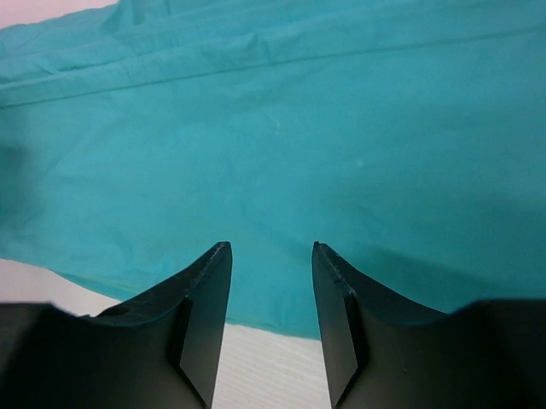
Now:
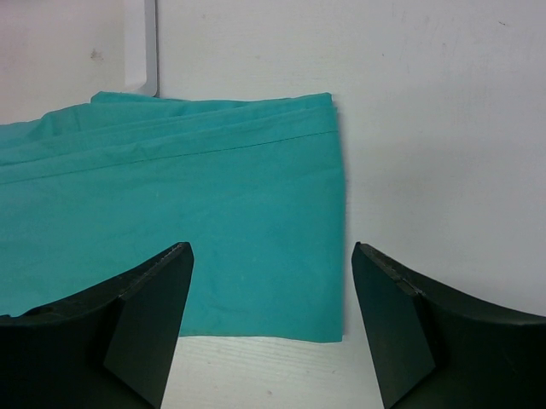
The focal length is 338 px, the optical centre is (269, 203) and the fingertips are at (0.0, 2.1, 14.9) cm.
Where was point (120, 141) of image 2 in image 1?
[228, 31]
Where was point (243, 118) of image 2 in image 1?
out of view
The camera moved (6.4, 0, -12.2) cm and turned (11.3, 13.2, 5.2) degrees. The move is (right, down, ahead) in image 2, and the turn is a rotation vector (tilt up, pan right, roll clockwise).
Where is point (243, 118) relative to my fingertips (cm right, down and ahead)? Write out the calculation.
In image 1: out of view, so can't triangulate
Depth ≈ 32.9 cm
Right of the camera = (x - centre x) × depth / focal length = (243 - 269) × 32.9 / 338 = -2.5 cm
Down from the camera = (y - centre y) × depth / focal length = (118 - 203) × 32.9 / 338 = -8.3 cm
Offset = (right, down, depth) - fingertips = (-2.5, -8.3, 32.9) - (0.0, 2.1, 14.9) = (-2.5, -10.4, 18.0) cm
If I closed now, would that point be between the fingertips? no
